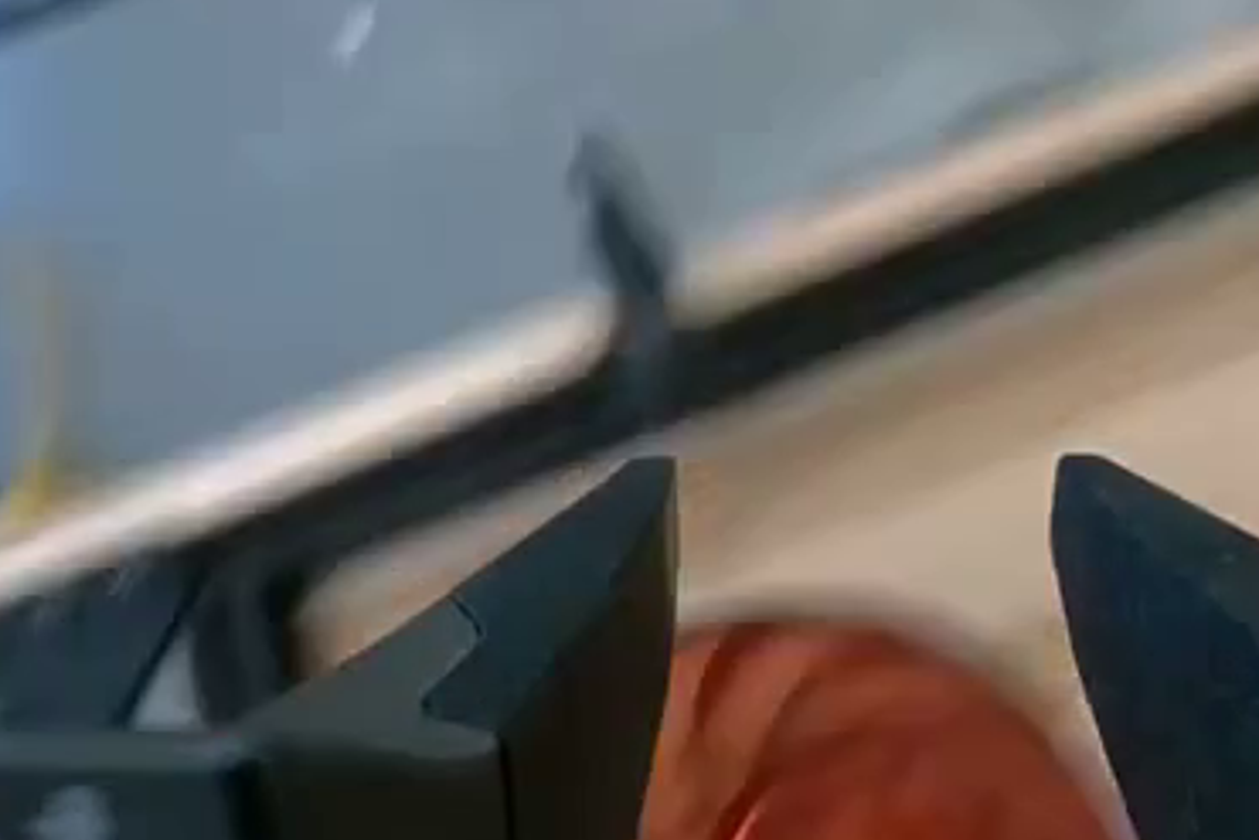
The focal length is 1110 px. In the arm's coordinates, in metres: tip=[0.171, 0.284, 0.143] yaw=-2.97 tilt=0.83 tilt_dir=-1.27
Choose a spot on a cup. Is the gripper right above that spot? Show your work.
Cup: at (835, 794)
Spot straight below the gripper: (926, 711)
Error right in the picture: about -0.020 m
Error up in the picture: about -0.017 m
Picture right, in the arm's axes = (cos(yaw), sin(yaw)) = (cos(-2.97), sin(-2.97)) = (-0.985, -0.171)
Picture up, in the arm's axes = (-sin(yaw), cos(yaw)) = (0.171, -0.985)
Move = error right * picture right + error up * picture up = -0.020 * (-0.985, -0.171) + (-0.017) * (0.171, -0.985) = (0.017, 0.020) m
Target = tip + move = (0.171, 0.284) + (0.017, 0.020) = (0.188, 0.304) m
Length of the move = sqrt(0.017^2 + 0.020^2) = 0.026 m
Lined up (within 0.02 m)? 0.026 >= 0.02, so no
